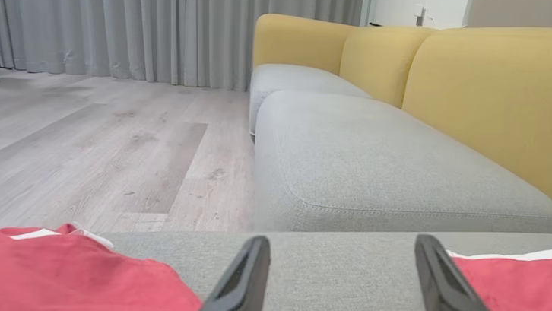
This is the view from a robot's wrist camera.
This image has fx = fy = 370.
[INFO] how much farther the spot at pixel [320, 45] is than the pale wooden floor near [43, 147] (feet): 3.2
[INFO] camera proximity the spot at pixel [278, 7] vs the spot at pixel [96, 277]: spot at pixel [96, 277]
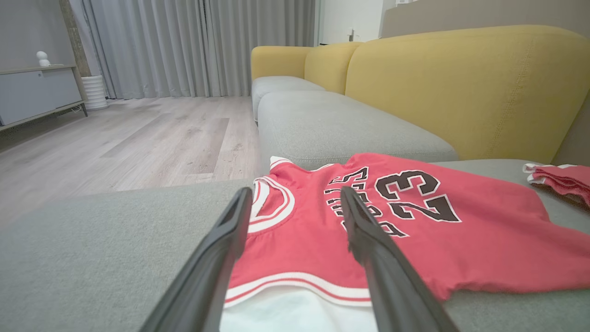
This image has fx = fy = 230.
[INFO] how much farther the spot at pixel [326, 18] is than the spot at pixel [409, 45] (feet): 5.5
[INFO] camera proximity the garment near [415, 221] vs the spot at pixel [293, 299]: spot at pixel [293, 299]
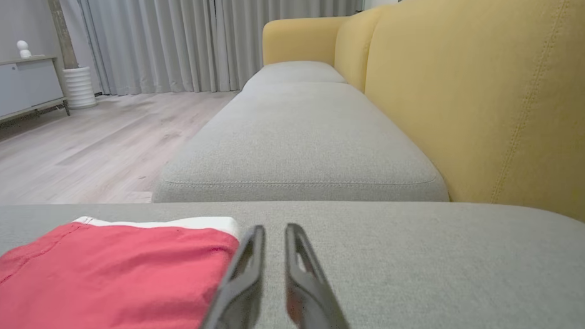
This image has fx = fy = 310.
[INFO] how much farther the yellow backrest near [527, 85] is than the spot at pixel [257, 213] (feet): 0.3
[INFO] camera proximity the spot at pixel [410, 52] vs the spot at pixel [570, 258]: spot at pixel [570, 258]
